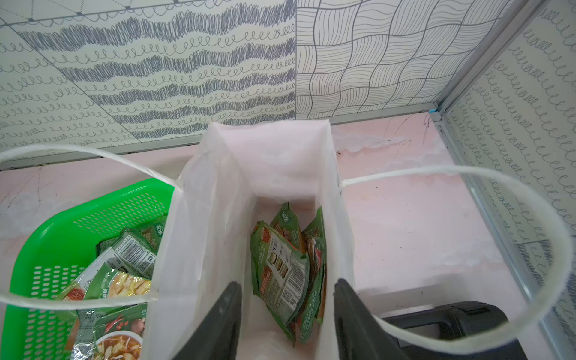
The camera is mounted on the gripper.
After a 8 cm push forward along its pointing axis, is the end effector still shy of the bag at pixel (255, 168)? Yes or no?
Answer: Yes
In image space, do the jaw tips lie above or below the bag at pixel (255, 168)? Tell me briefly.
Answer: The jaw tips appear below the bag at pixel (255, 168) in the photo.
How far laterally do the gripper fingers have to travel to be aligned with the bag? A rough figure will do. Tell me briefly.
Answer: Probably 4 cm to the left.
